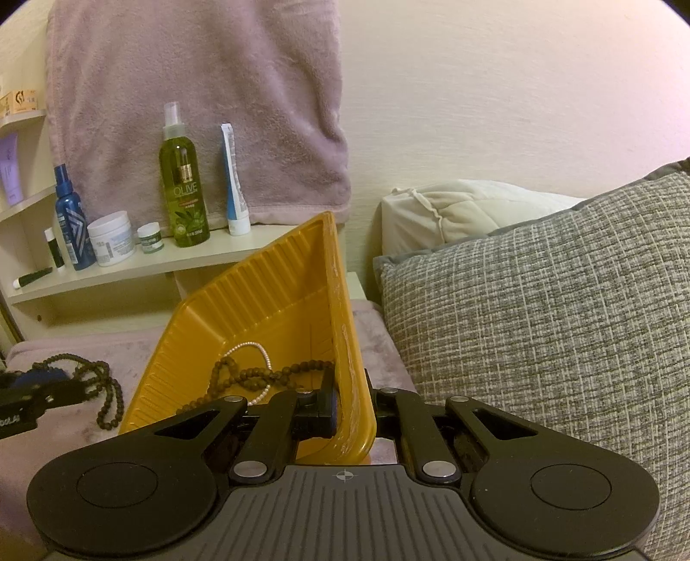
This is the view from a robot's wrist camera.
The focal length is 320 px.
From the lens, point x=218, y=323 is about 33.5 centimeters away.
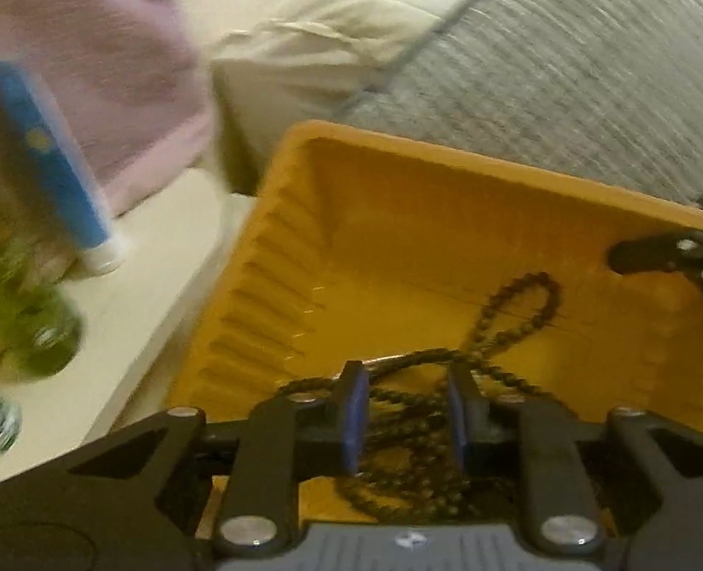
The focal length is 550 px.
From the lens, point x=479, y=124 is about 35.7 centimeters away.
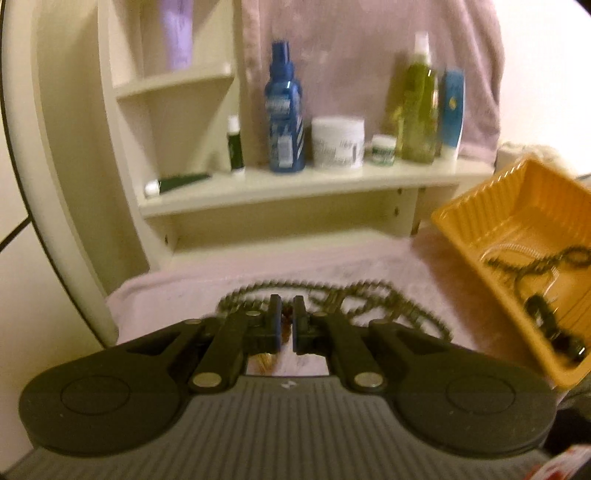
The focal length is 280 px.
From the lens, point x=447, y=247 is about 31.3 centimeters away.
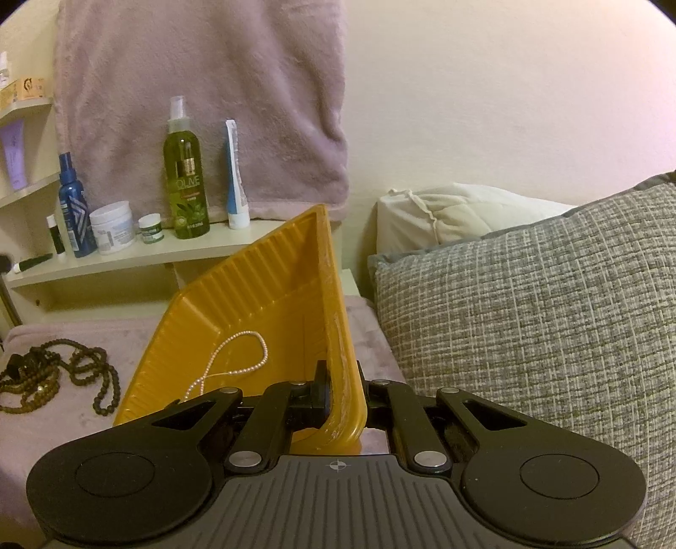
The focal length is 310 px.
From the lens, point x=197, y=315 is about 31.7 centimeters away.
